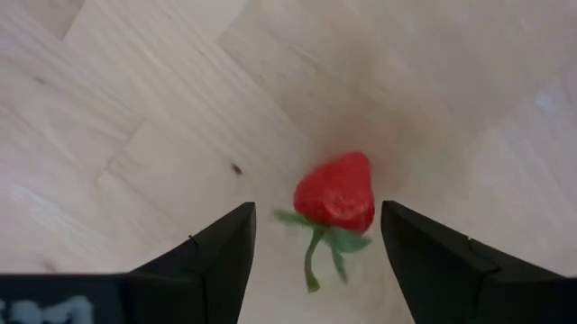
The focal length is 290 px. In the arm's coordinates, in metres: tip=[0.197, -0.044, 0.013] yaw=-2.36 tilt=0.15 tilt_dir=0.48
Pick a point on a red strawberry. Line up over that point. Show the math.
Red strawberry: pixel (343, 183)
Where the gripper would land: (321, 184)
Error right in the picture ≈ 0.008 m
Error up in the picture ≈ 0.010 m
Picture right, in the arm's axes = (cos(yaw), sin(yaw)) = (cos(-2.36), sin(-2.36)) = (-0.710, -0.704)
Picture up, in the arm's axes = (-sin(yaw), cos(yaw)) = (0.704, -0.710)
Move = error right * picture right + error up * picture up = 0.008 * (-0.710, -0.704) + 0.010 * (0.704, -0.710) = (0.001, -0.013) m
Goal = tip + move = (0.197, -0.044) + (0.001, -0.013) = (0.198, -0.057) m
Length of the move = sqrt(0.001^2 + (-0.013)^2) = 0.013 m
Lined up before the move (within 0.02 m)? 0.013 < 0.02, so yes
